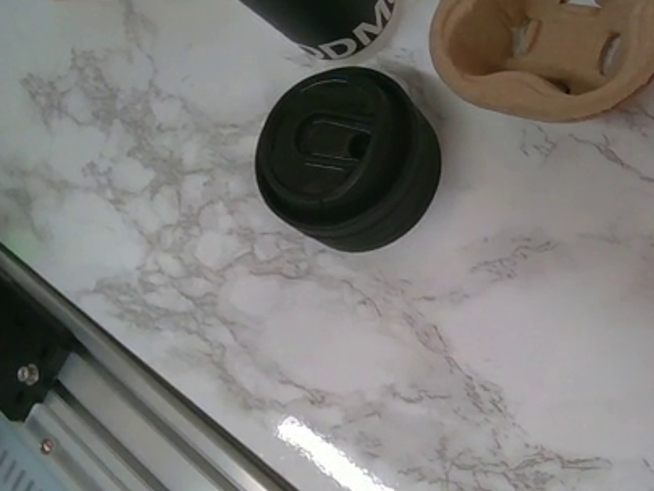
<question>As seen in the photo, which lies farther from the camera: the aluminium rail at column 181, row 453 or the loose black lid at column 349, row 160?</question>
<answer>aluminium rail</answer>
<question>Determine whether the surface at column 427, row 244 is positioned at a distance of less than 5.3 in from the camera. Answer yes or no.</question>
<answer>no</answer>
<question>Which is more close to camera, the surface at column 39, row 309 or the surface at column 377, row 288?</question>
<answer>surface at column 377, row 288</answer>
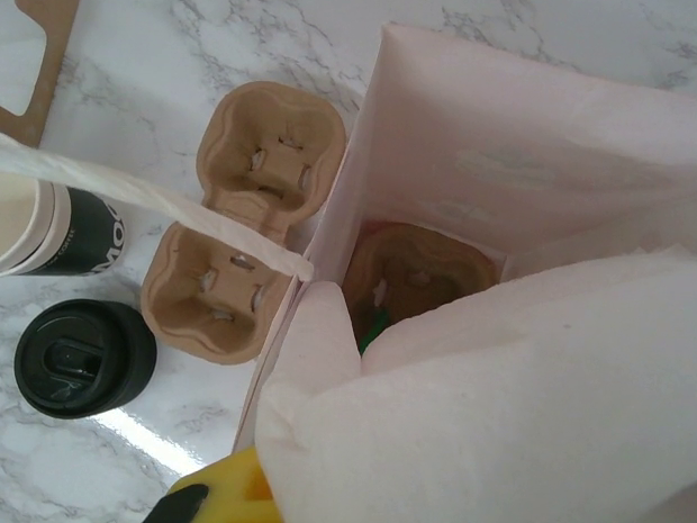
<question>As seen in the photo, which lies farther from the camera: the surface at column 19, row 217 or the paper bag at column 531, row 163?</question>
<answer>surface at column 19, row 217</answer>
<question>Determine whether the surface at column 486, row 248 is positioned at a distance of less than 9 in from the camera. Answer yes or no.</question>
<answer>no</answer>
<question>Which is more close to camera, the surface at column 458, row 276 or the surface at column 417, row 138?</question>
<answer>surface at column 417, row 138</answer>
